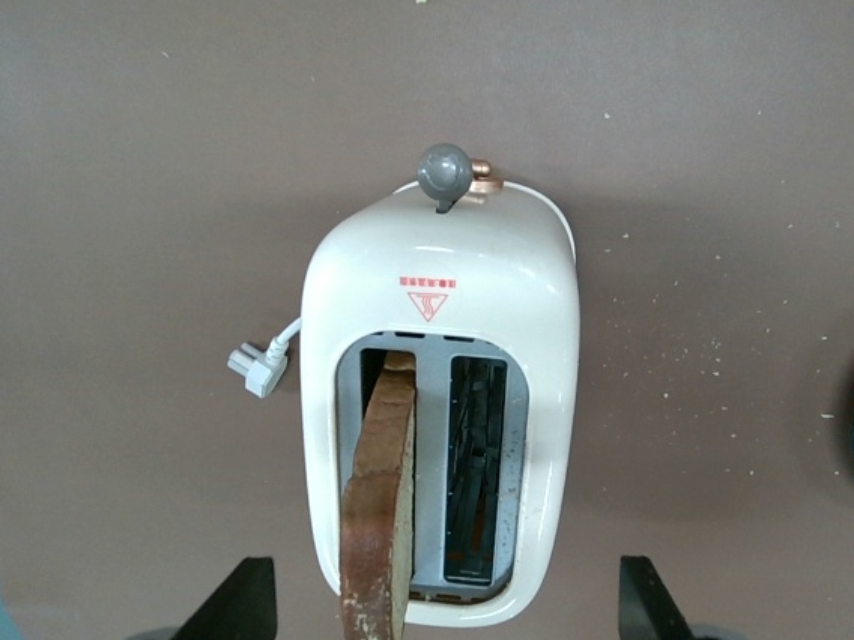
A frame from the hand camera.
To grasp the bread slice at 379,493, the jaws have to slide left.
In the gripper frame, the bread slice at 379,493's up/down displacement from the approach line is 0.1 in up.
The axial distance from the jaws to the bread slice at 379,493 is 2.2 in.
